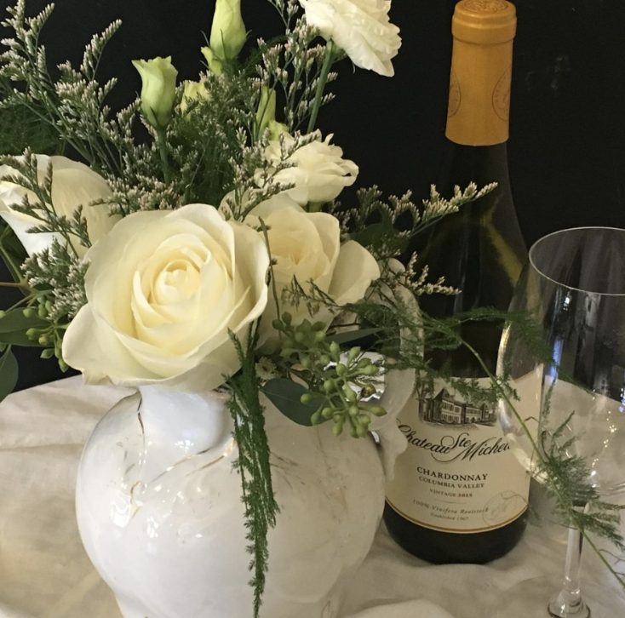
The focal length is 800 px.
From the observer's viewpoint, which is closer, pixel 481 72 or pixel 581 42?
pixel 481 72

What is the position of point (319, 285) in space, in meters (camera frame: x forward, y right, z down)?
(0.37, 0.00, -0.01)

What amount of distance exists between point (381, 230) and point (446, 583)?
296 millimetres

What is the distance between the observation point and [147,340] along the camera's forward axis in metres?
0.34

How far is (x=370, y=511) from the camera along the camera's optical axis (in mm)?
473

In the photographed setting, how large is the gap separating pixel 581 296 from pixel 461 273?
0.21 m

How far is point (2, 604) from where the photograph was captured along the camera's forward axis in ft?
1.81

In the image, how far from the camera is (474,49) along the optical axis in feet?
1.66

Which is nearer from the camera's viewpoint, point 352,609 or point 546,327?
point 546,327

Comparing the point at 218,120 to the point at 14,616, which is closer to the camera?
the point at 218,120

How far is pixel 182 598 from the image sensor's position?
44 cm

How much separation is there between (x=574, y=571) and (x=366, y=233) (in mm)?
299

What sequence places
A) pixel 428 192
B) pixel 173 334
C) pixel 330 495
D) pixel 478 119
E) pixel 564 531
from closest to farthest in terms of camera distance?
1. pixel 173 334
2. pixel 330 495
3. pixel 478 119
4. pixel 564 531
5. pixel 428 192

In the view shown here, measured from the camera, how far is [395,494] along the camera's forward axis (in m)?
0.60

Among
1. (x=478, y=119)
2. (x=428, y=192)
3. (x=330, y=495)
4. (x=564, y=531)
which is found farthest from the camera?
(x=428, y=192)

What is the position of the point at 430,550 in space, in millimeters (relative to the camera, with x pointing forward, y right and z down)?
(616, 90, 185)

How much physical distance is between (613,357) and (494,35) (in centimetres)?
21

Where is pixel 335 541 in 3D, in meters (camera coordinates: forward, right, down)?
(0.45, 0.01, 0.13)

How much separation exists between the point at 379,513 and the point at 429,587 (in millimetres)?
141

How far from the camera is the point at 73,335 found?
0.35 meters

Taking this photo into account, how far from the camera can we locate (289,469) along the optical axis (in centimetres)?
43

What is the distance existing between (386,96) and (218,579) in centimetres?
52

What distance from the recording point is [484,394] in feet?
1.37
